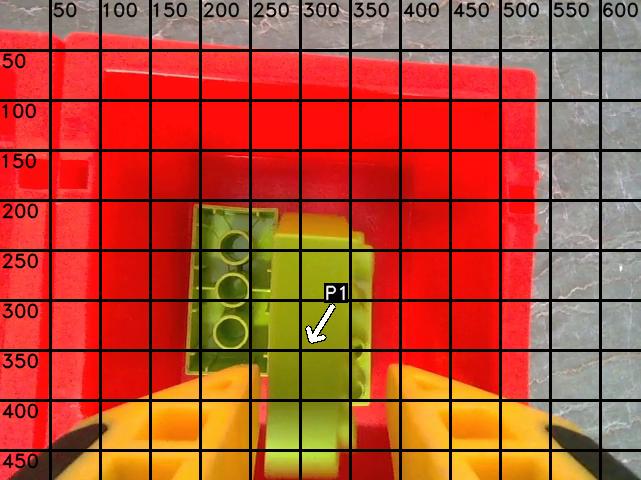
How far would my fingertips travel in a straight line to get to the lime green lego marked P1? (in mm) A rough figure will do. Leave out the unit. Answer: 14
